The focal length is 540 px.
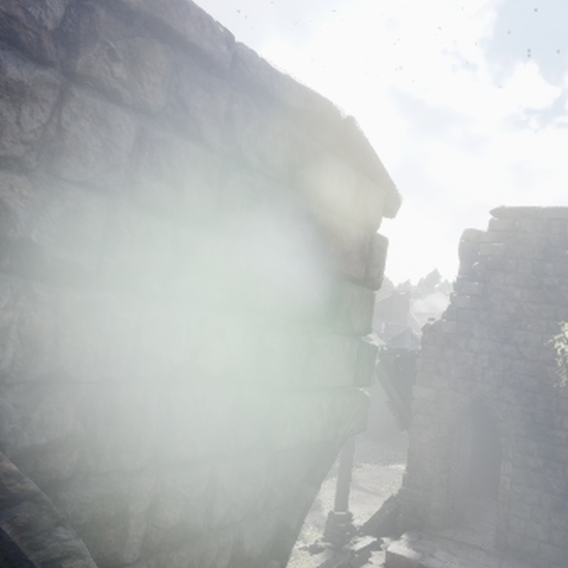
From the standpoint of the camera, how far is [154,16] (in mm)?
2469

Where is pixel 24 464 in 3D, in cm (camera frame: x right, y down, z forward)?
(-101, 69, 230)

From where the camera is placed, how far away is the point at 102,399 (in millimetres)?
2550

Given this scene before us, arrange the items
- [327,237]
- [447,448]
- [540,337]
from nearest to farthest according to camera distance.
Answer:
[327,237] → [540,337] → [447,448]

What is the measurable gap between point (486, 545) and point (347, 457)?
4.43m

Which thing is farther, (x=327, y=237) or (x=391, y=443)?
(x=391, y=443)

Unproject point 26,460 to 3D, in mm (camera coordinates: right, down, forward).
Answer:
(-1009, 680, 2300)

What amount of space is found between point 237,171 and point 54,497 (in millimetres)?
1803

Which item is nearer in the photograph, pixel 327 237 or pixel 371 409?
pixel 327 237

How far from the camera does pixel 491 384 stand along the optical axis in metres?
15.8

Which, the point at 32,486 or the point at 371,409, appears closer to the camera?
the point at 32,486

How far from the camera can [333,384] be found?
411cm

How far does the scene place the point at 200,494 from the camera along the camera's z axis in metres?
3.13

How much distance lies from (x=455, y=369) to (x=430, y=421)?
5.74ft

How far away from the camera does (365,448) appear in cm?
3443

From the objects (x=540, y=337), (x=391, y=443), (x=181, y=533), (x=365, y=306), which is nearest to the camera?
(x=181, y=533)

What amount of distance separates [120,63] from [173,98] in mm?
326

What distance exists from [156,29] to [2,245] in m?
1.24

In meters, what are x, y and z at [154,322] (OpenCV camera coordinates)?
(-0.63, 0.17, 2.74)

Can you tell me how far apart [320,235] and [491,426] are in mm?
19483

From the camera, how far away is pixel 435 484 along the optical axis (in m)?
16.3

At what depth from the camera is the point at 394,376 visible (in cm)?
1874

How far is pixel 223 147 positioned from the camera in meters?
2.99
